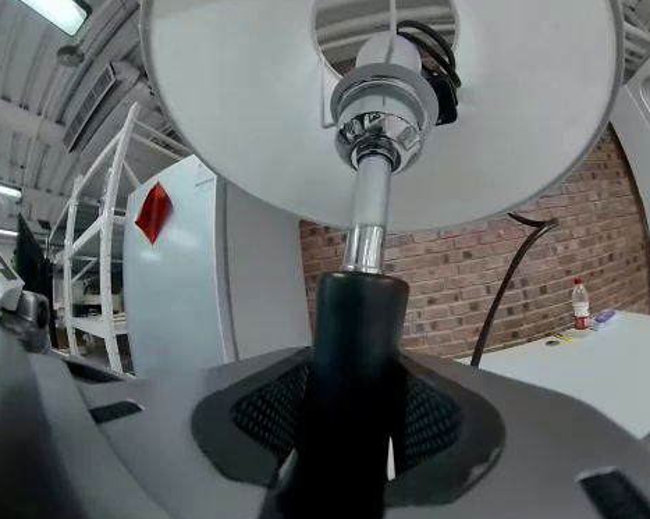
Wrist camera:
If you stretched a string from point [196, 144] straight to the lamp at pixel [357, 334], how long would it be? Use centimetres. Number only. 15.2
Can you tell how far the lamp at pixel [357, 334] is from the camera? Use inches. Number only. 3.1
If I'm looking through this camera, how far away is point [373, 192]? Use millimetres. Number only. 94
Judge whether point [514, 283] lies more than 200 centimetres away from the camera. No.
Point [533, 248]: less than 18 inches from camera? No.
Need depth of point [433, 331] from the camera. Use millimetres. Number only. 837
